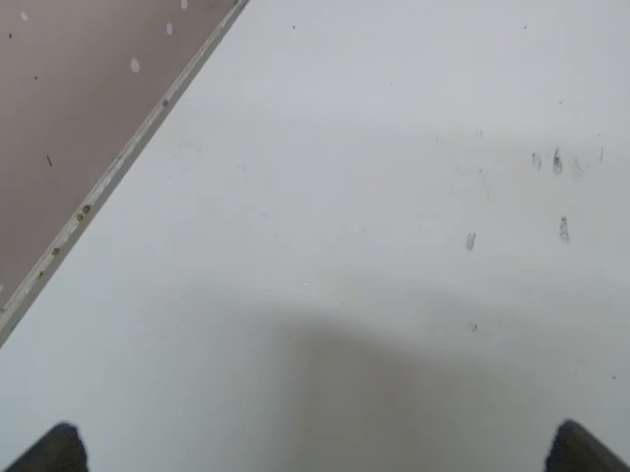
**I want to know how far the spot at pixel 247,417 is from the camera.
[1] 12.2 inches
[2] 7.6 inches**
[2] 7.6 inches

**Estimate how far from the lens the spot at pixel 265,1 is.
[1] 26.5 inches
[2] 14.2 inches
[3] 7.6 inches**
[2] 14.2 inches

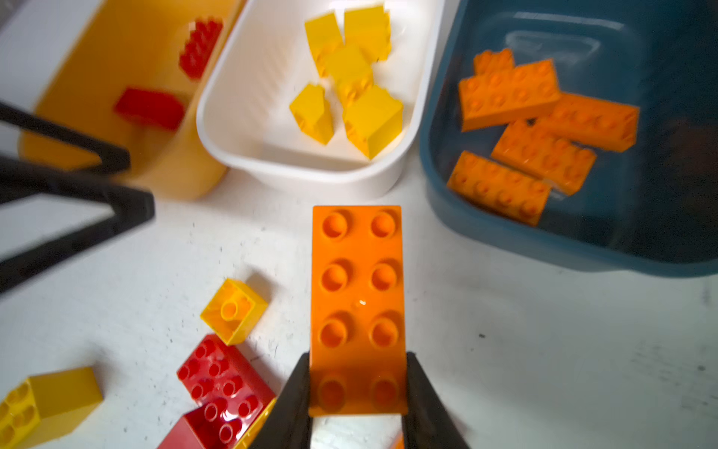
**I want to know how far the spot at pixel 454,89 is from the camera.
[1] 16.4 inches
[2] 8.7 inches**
[2] 8.7 inches

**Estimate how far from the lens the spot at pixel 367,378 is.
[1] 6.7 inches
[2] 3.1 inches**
[2] 3.1 inches

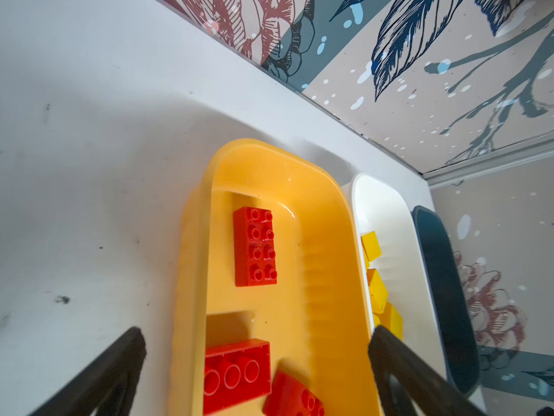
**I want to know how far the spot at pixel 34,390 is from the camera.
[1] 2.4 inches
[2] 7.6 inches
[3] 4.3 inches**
[3] 4.3 inches

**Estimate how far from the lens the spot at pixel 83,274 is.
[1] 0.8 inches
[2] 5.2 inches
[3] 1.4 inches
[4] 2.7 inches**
[2] 5.2 inches

